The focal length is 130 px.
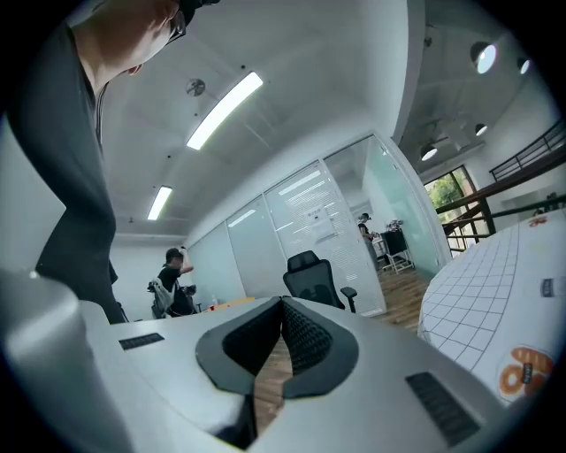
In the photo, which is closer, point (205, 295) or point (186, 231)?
point (205, 295)

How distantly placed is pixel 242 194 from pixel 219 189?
2.547ft

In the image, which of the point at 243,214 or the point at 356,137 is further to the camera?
the point at 243,214

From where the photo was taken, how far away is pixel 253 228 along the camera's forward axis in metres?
2.330

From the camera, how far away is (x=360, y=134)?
1.571 m

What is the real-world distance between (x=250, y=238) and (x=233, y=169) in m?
1.602

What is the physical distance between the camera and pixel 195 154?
210.5 centimetres

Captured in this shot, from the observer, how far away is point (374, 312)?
138.5cm

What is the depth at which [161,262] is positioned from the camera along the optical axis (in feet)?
9.782

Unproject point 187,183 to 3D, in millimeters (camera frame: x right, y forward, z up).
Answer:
(-2235, 2602, 1104)

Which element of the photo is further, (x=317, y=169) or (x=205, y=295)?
(x=205, y=295)

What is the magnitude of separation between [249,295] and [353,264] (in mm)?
1836

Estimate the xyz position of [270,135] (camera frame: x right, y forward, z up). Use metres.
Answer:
(-0.274, 2.270, 1.864)

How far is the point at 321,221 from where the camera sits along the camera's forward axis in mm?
1816

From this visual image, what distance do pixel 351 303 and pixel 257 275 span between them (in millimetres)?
1634

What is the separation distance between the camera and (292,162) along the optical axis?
2.057 metres

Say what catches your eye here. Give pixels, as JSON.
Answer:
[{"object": "person", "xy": [172, 284]}]

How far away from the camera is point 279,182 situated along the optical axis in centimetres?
213.6
